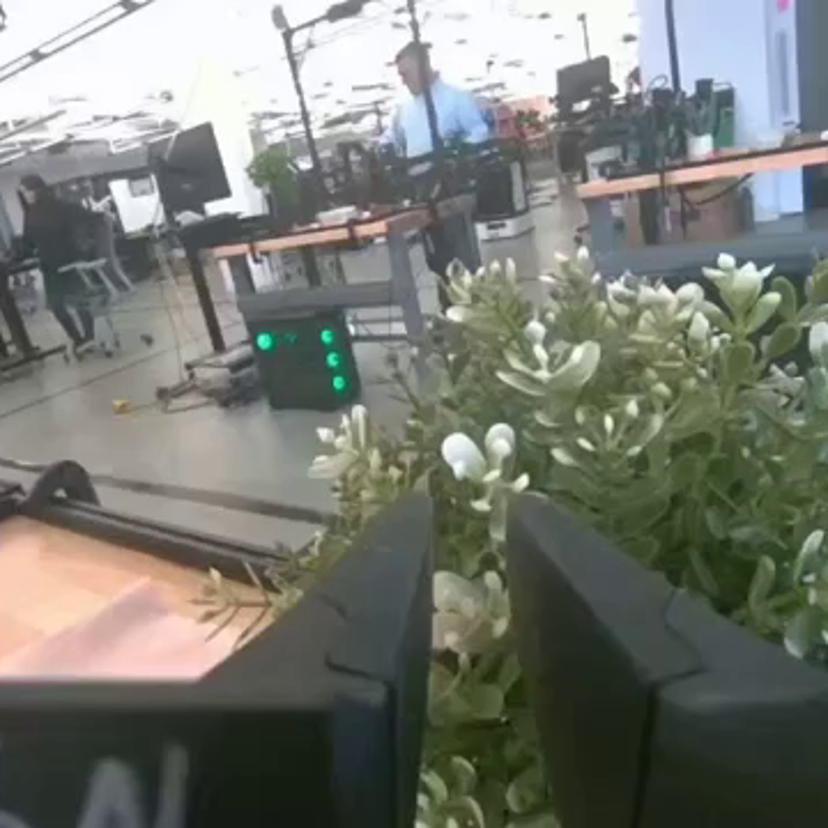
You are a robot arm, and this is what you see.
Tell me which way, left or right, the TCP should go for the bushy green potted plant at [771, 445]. Confirmed: right.
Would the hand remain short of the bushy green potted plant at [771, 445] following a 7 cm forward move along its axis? no
